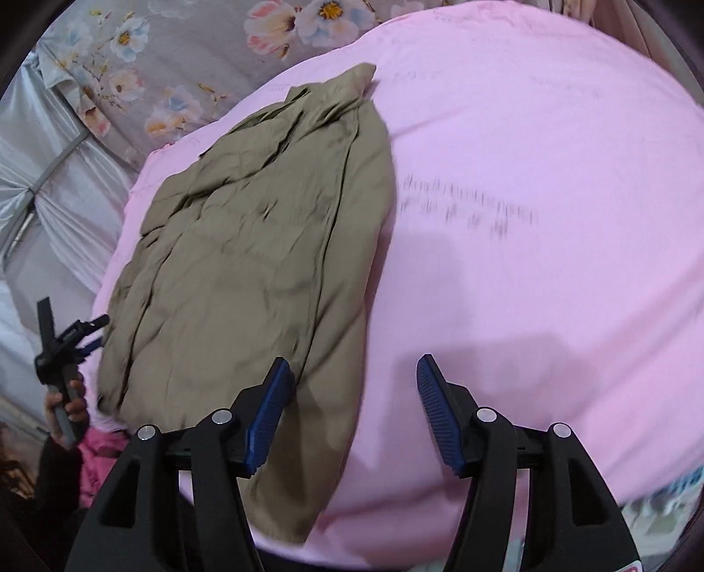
**Question:** What depth would a depth sensor at the camera report for the pink sheet at [527, 176]? Don't use digits.
**Answer:** Fifteen centimetres

**Question:** Of the point at [262, 204] and the point at [484, 211], is the latter farther from the camera?
**Answer:** No

**Question:** How much further from the camera does the point at [165, 192] appear to be than the point at [539, 221]? Don't use digits.
**Answer:** Twenty-eight centimetres

**Question:** Any idea how far the pink sheet at [527, 176] is from the point at [539, 221]? Don't use digits.
**Answer:** Four centimetres

